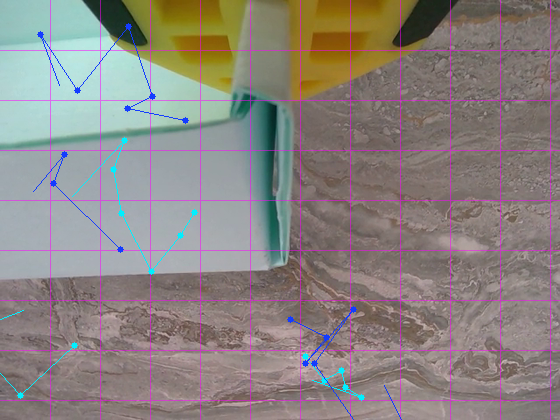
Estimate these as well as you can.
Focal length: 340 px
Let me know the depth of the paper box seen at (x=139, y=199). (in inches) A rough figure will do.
2
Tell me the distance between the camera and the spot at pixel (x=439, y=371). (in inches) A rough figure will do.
11
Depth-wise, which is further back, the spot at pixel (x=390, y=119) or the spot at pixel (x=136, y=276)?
spot at pixel (x=136, y=276)
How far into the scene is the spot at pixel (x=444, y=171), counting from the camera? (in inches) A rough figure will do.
8
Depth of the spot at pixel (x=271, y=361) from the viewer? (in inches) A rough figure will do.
12
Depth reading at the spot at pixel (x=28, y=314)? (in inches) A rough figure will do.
13
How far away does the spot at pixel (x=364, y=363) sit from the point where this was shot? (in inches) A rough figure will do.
12
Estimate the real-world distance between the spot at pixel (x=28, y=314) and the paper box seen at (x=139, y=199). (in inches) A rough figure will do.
15
